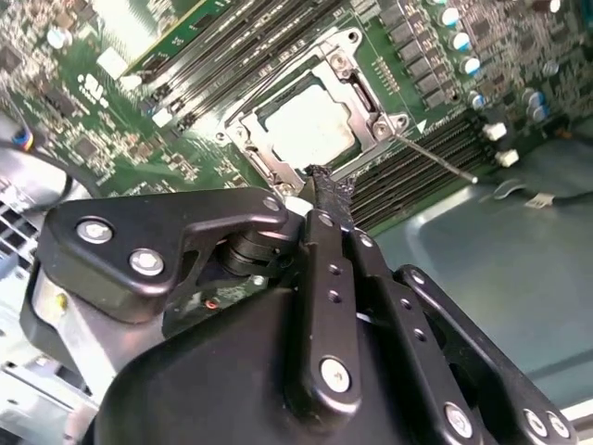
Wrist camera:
The point at <58, 425> has a depth from the camera of ten inches.
The vector from the point at <383, 274> to the point at <383, 246> has a length of six inches.
Out of the point at <213, 245> and the point at <366, 140>, the one further from the camera is the point at <366, 140>.
The scene depth at the point at <479, 72> is eight inches.
Measured from the camera, the point at <383, 246> sits behind the point at <383, 274> by six inches.
The z-distance from the camera to the point at <277, 425> is two inches.
